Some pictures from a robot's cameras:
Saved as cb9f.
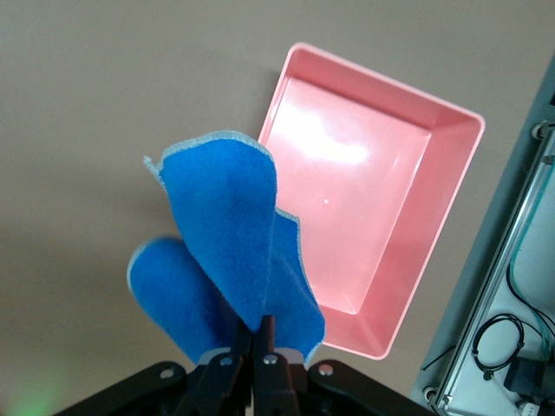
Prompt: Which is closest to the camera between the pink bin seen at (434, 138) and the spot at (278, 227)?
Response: the spot at (278, 227)

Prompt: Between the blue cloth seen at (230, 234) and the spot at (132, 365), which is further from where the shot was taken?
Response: the spot at (132, 365)

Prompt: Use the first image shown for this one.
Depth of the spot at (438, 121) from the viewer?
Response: 434 mm

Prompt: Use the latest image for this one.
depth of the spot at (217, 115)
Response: 458 mm

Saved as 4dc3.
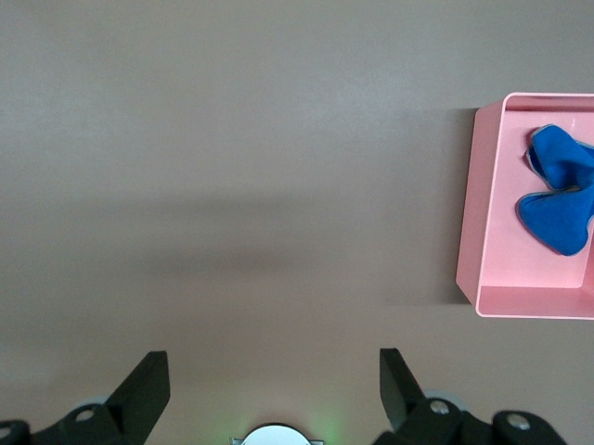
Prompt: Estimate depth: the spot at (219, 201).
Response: 613 mm

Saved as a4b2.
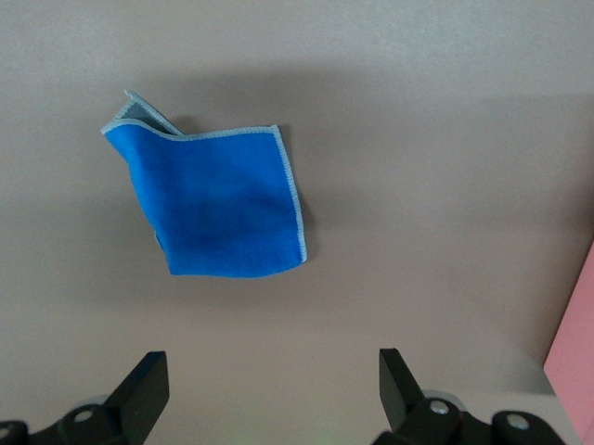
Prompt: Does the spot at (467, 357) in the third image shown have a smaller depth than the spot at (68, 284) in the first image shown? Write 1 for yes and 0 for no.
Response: 1

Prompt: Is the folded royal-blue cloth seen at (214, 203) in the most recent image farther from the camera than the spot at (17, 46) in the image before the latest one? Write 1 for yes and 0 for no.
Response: 0

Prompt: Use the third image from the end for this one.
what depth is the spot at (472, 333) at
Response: 1266 mm

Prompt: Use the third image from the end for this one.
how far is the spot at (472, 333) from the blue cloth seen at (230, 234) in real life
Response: 1424 mm

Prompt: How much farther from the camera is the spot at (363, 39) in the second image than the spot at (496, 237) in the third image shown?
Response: 209 mm

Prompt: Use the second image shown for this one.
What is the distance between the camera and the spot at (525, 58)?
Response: 551 mm

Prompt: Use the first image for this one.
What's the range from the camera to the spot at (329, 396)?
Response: 102 mm

